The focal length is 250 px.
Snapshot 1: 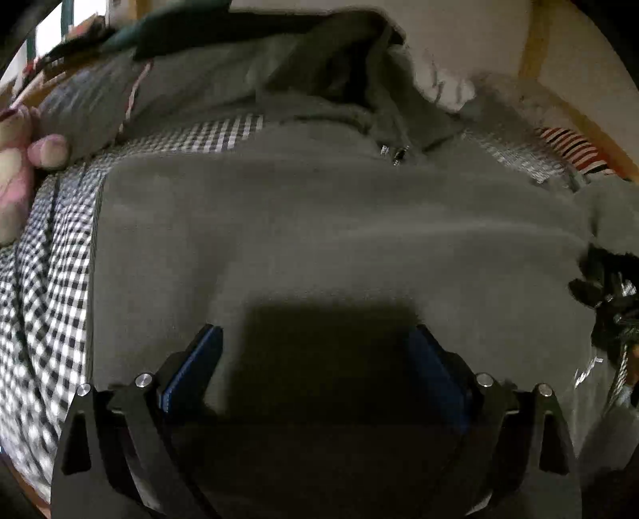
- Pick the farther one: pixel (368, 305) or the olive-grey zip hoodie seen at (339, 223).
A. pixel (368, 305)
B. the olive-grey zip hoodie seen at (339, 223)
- B.
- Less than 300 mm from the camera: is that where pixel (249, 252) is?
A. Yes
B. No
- A.
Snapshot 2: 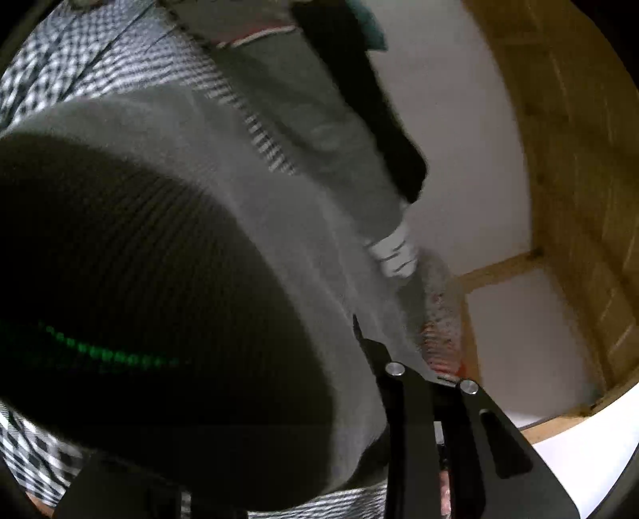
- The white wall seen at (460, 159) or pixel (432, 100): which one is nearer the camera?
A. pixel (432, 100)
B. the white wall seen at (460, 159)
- A.
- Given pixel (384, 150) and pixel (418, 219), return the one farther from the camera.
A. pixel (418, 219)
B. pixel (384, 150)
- A.
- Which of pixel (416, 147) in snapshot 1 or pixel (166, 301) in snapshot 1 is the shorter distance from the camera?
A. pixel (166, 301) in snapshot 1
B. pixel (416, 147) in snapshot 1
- A.
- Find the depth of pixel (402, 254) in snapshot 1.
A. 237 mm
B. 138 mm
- B.
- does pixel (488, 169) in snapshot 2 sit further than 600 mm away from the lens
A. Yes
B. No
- A.
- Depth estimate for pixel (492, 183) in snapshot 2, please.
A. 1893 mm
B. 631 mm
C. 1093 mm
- C.
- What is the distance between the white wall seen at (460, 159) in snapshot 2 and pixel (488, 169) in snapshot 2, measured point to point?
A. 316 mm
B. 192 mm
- B.
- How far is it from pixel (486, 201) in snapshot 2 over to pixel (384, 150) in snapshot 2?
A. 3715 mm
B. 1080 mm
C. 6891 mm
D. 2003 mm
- B.
